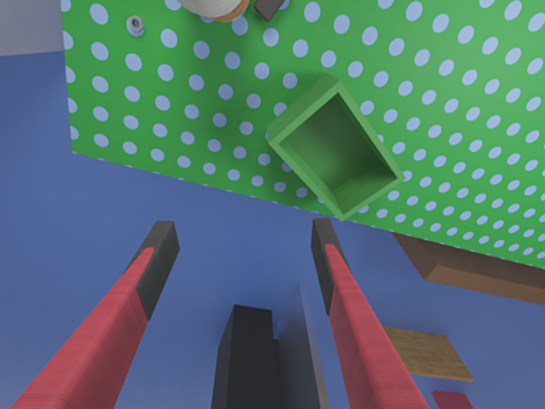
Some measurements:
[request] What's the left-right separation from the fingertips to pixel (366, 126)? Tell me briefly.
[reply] 12.6 cm to the right, roughly.
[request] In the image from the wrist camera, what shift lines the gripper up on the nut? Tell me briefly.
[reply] About 13.4 cm to the left and 9.5 cm up.
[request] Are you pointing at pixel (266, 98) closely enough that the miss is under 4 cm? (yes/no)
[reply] yes
